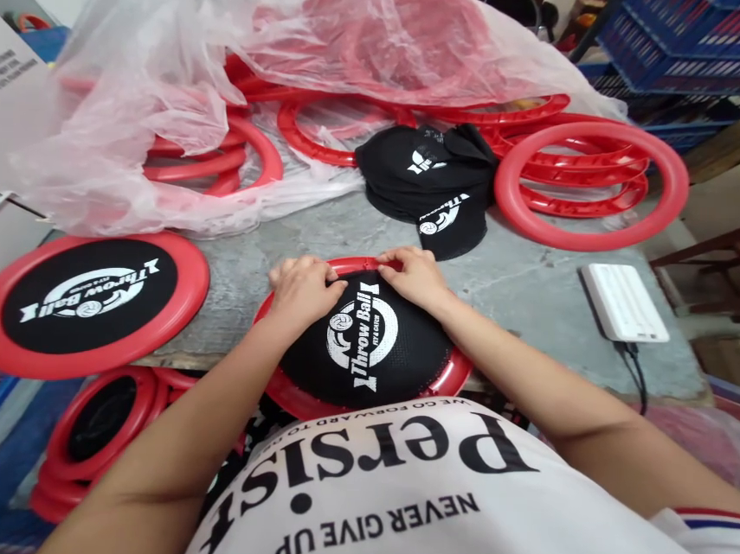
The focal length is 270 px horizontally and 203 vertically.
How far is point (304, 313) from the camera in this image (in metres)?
0.31

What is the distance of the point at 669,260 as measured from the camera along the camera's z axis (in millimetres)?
1165

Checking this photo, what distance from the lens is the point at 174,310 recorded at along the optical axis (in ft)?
1.23

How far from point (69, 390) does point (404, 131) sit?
1214mm

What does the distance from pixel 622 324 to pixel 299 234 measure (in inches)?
19.76

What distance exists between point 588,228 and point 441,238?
269mm

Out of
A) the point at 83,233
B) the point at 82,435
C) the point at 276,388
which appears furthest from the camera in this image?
the point at 82,435

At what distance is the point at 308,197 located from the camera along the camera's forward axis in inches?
18.03

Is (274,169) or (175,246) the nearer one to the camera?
(175,246)

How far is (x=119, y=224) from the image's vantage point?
1.219 feet

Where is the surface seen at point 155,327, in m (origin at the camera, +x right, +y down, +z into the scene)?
(-0.294, 0.090, 0.362)

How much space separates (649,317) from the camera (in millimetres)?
390

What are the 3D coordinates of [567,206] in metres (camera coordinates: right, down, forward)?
(0.354, -0.169, 0.502)

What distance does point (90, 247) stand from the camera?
400 mm

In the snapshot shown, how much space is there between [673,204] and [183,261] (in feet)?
2.55

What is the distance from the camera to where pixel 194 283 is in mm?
394

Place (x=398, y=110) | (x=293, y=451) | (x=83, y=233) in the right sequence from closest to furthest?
(x=293, y=451) → (x=83, y=233) → (x=398, y=110)

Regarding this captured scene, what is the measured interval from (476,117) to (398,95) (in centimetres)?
16.7

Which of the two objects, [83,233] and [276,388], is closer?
[276,388]

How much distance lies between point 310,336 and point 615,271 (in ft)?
1.51

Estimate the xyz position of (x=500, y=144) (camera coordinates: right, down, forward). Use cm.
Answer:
(24.3, -33.0, 51.0)

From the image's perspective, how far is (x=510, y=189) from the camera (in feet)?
1.52
